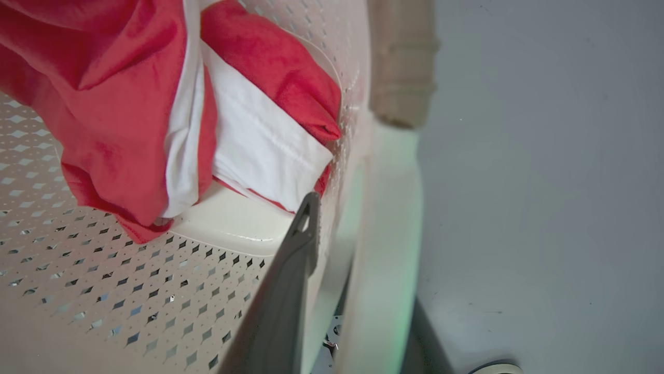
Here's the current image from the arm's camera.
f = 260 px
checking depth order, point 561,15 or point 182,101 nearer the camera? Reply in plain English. The nearer one is point 182,101.
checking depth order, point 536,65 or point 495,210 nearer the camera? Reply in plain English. The nearer one is point 536,65.
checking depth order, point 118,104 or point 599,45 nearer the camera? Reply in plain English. The nearer one is point 118,104.
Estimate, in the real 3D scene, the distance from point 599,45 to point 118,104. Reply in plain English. approx 25.0 in
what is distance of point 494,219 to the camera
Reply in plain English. Around 18.6 in.
